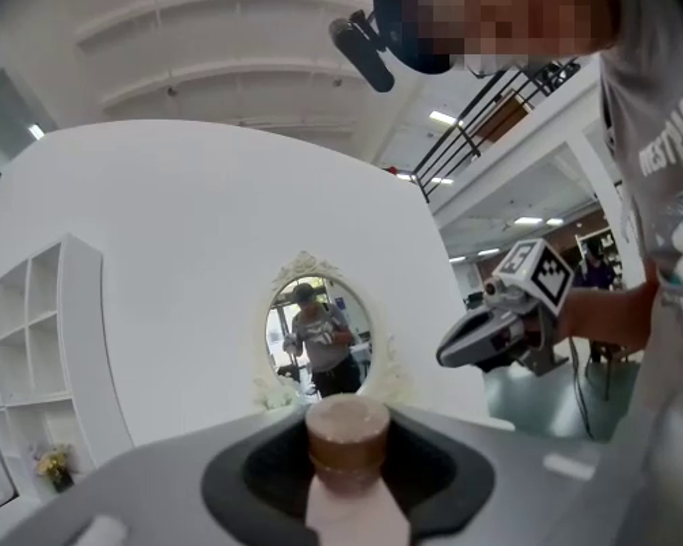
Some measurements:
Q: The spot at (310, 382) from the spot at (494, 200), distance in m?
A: 3.97 meters
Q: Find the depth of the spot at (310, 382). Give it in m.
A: 0.78 meters
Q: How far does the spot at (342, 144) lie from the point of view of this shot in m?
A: 4.78 meters
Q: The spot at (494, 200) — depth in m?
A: 3.03 meters
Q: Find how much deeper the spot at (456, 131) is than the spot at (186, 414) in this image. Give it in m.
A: 2.48 meters
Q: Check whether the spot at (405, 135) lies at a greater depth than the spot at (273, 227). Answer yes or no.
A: yes
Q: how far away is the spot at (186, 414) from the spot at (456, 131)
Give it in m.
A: 4.80 meters
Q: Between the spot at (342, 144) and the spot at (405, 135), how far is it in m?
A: 1.49 meters
